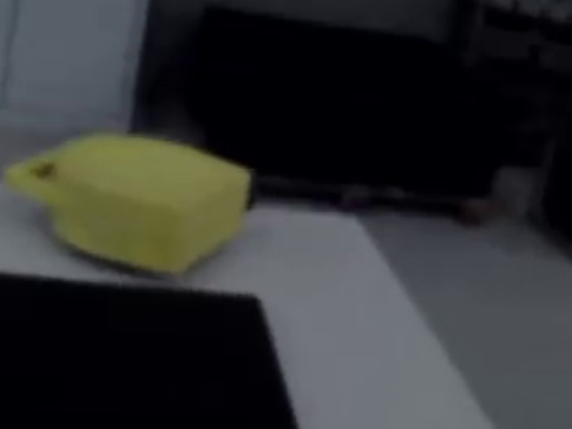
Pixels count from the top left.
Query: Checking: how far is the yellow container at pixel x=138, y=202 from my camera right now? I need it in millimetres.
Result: 928 millimetres
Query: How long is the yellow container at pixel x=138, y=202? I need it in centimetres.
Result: 26.0 centimetres
